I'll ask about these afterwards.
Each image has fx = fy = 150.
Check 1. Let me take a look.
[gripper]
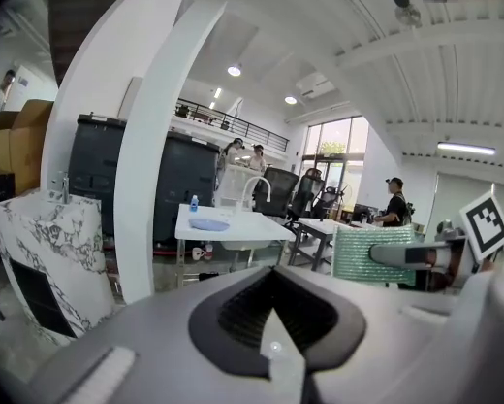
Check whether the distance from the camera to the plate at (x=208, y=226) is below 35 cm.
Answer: no
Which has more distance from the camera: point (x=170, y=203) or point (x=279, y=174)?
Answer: point (x=279, y=174)
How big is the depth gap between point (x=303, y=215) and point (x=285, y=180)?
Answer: around 37 cm
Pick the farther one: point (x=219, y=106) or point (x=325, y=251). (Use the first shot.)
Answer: point (x=219, y=106)
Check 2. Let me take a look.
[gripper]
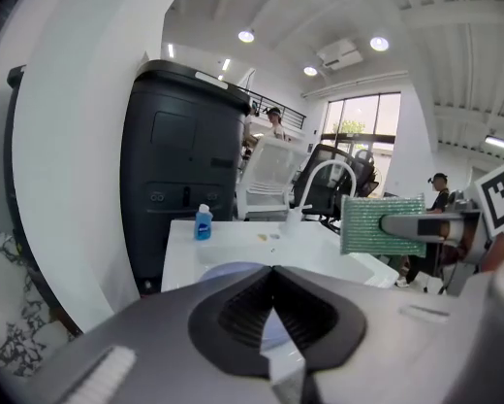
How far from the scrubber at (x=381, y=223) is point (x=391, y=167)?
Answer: around 506 cm
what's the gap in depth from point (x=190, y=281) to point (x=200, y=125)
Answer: around 23 cm
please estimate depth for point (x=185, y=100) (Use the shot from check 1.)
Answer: around 502 cm
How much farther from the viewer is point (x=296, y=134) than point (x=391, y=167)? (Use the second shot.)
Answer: around 278 cm
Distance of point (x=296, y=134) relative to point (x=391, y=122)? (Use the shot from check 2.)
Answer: around 379 cm
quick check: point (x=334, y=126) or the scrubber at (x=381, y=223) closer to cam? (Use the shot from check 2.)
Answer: the scrubber at (x=381, y=223)
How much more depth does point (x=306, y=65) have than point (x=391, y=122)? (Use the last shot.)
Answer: around 103 cm
